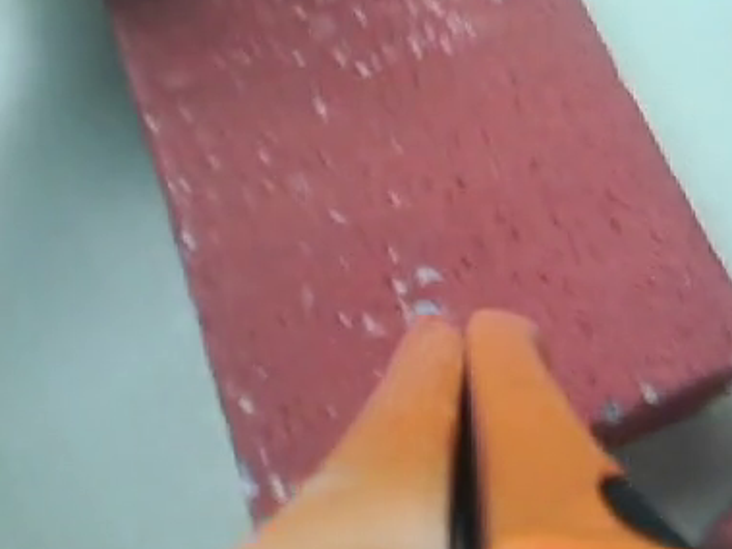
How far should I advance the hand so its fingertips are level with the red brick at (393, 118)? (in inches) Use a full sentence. The remaining forward travel before the fingers are even with the red brick at (393, 118) is 4.3 in.
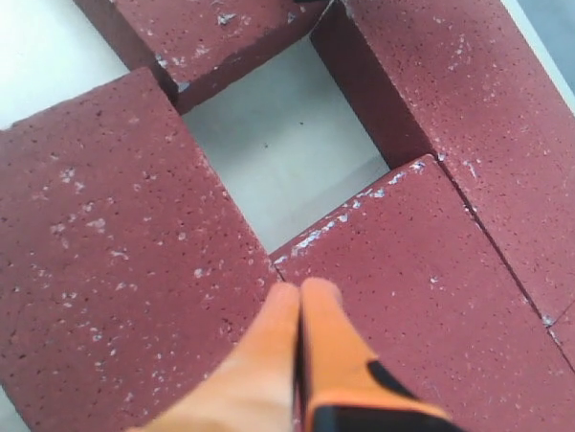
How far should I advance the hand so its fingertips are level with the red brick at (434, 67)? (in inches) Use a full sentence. The remaining forward travel before the fingers are even with the red brick at (434, 67) is 7.9 in.
